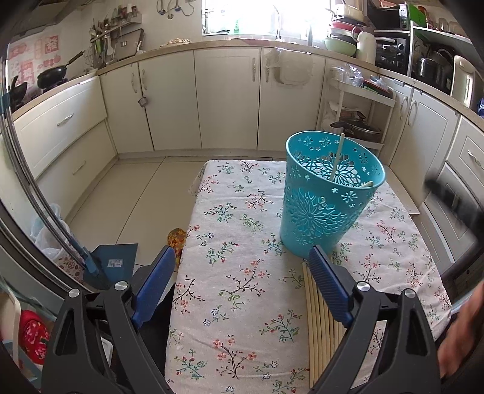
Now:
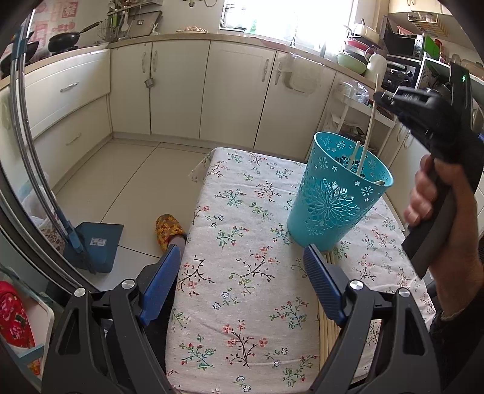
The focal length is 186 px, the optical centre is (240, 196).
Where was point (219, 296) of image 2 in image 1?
[209, 313]
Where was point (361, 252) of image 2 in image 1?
[364, 253]
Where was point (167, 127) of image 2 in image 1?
[168, 141]
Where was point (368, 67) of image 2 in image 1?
[358, 47]
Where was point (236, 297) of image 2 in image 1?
[225, 313]
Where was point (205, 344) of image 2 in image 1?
[197, 357]
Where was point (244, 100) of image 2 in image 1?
[239, 102]
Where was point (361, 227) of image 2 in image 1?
[364, 224]
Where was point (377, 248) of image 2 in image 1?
[383, 245]
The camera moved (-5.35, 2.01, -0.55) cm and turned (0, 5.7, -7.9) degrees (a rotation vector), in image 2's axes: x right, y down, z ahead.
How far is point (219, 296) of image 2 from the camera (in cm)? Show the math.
In image 1: (209, 313)
Lens distortion: too large to triangulate
Depth ≈ 20.1 cm
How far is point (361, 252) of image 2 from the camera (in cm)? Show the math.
In image 1: (364, 253)
Lens distortion: too large to triangulate
Depth ≈ 28.6 cm
